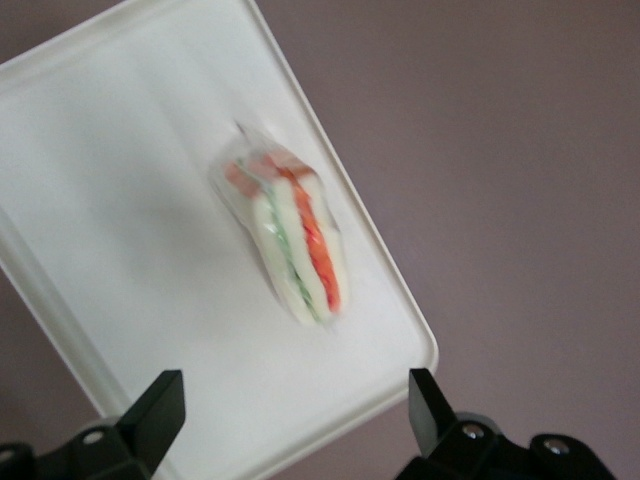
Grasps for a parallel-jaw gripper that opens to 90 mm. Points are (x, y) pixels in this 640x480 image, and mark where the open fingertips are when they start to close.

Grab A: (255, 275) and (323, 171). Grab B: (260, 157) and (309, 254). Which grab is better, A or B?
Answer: A

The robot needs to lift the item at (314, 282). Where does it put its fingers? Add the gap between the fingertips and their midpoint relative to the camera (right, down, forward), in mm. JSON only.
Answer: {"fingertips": [[248, 265], [344, 207]], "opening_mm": 82, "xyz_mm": [-20, -3, 282]}

